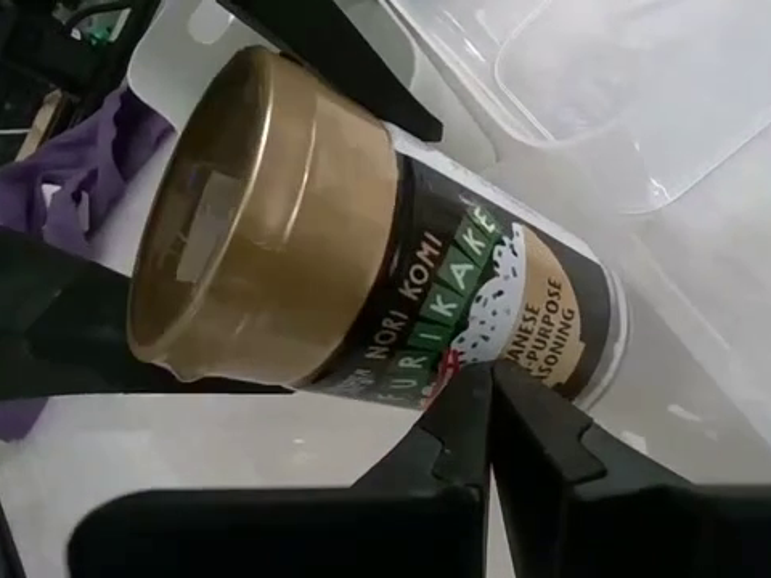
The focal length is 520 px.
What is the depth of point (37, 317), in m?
0.090
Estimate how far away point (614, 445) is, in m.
0.068
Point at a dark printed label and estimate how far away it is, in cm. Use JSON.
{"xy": [489, 294], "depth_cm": 10.7}
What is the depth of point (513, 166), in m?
0.239
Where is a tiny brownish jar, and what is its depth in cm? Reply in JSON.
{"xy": [346, 273], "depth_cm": 8.9}
